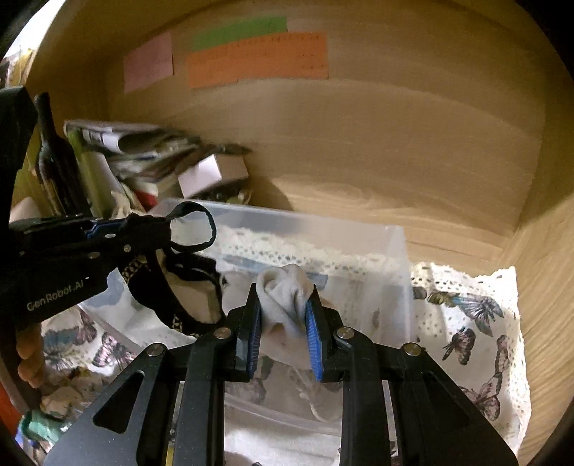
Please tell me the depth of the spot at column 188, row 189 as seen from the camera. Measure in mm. ~275 millimeters
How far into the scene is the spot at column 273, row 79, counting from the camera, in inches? ~8.8 inches
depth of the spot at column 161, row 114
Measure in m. ~0.300 meters
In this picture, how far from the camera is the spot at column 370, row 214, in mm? ~293 millimeters
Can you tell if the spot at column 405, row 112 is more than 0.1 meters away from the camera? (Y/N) Y
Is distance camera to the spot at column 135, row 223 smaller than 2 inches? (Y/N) N
